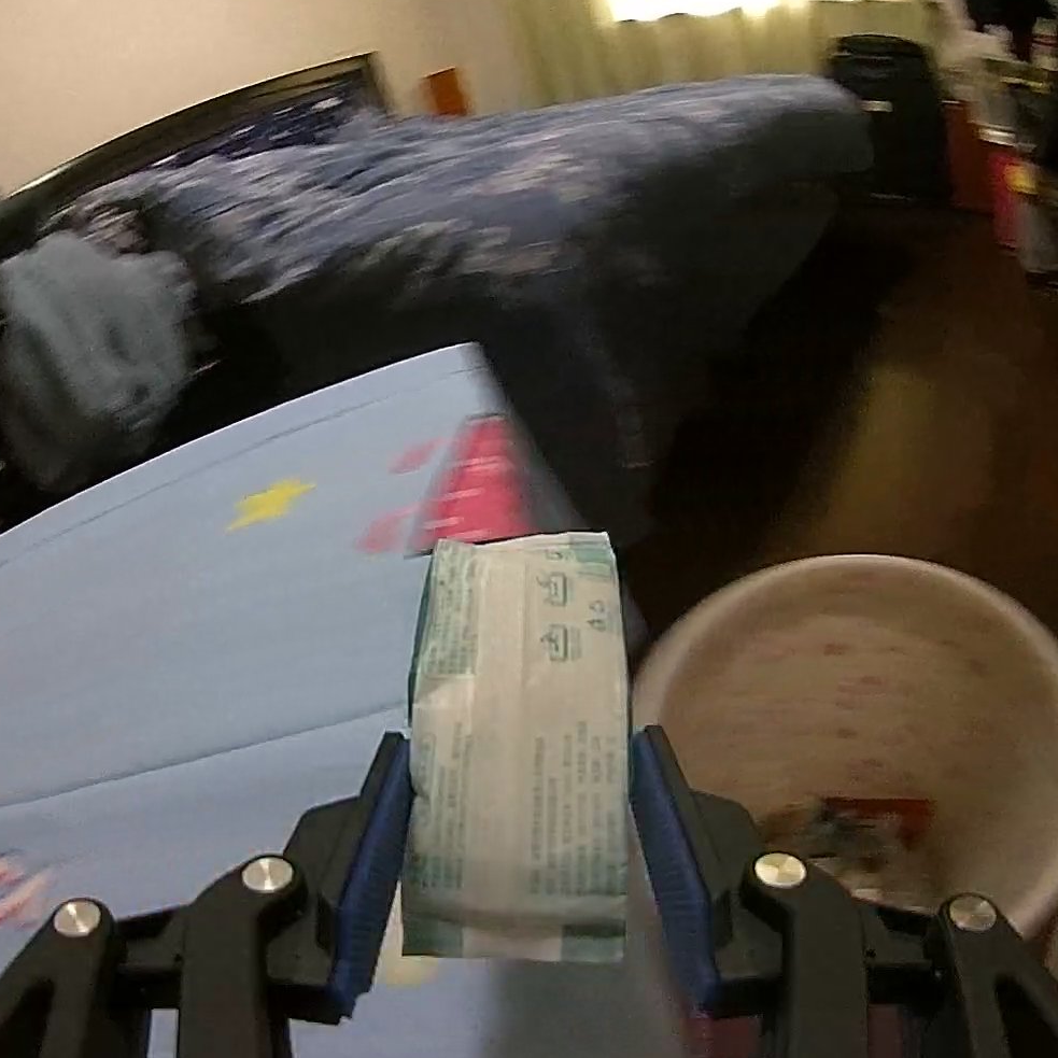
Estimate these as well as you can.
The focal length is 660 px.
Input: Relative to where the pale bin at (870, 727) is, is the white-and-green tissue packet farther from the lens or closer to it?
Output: closer
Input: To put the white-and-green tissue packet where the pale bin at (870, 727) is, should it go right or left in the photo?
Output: right
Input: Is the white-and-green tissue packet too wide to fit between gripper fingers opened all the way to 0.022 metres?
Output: Yes
